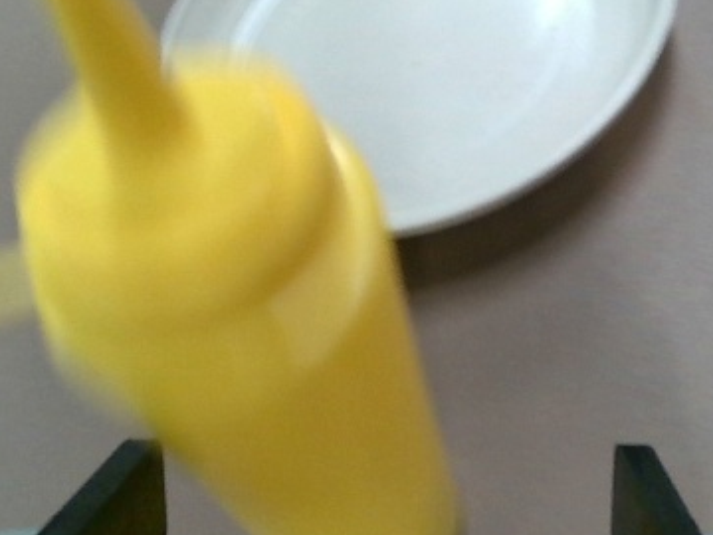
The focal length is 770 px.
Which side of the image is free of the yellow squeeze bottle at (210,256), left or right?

Right

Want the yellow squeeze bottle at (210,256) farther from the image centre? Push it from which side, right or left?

Right

